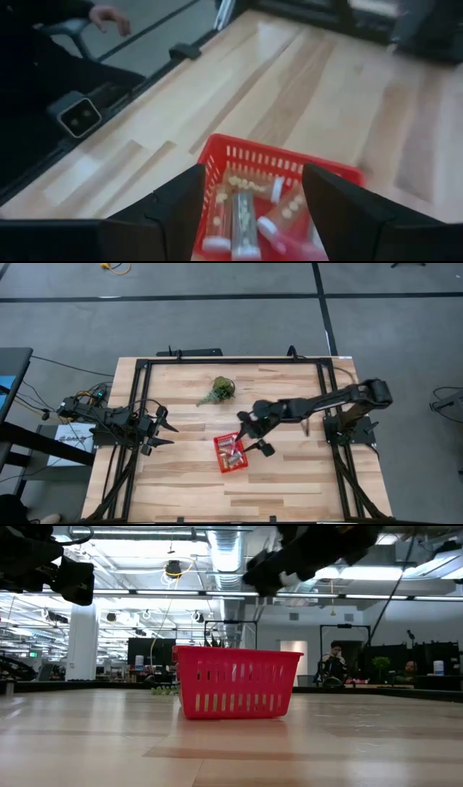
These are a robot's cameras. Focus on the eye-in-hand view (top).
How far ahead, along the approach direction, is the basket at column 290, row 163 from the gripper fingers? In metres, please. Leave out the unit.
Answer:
0.119
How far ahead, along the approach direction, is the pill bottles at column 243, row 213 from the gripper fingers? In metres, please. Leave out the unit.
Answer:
0.098
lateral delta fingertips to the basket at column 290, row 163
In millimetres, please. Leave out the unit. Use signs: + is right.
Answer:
49
